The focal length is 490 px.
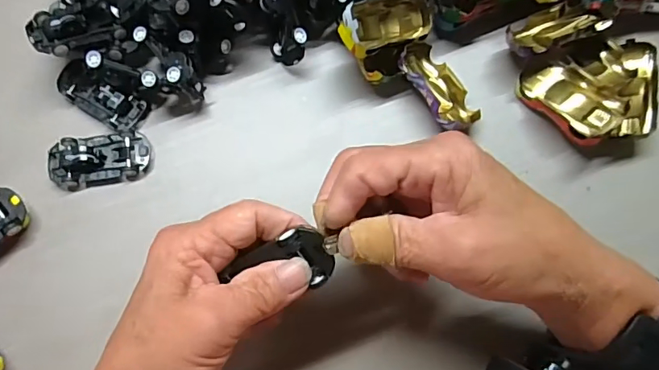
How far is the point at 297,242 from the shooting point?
0.754 feet

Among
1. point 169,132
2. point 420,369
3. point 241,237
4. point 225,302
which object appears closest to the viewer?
point 225,302

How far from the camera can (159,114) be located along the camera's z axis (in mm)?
321

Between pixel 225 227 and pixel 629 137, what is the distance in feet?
0.845

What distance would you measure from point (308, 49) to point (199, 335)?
0.713ft

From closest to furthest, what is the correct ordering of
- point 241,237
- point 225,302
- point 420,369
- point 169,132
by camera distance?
point 225,302
point 241,237
point 420,369
point 169,132

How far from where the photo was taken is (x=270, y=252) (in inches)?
9.08

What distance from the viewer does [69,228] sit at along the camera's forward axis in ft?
0.966

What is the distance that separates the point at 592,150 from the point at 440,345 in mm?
156

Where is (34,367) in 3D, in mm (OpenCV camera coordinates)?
(-175, 108, 270)

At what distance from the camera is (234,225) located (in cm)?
22.5

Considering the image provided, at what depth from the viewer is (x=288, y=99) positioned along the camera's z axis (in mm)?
333

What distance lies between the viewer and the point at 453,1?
1.129 ft

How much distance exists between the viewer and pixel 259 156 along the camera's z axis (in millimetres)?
320

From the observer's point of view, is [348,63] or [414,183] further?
[348,63]

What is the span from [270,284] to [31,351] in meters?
0.168

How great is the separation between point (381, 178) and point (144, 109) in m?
0.186

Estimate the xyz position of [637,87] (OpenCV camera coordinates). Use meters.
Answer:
(0.197, -0.062, 0.334)

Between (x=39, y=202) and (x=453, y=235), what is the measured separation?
0.255 m

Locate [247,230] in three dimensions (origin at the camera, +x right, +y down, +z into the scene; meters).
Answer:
(-0.039, 0.022, 0.229)

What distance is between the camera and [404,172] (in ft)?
0.694

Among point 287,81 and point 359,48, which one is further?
point 287,81
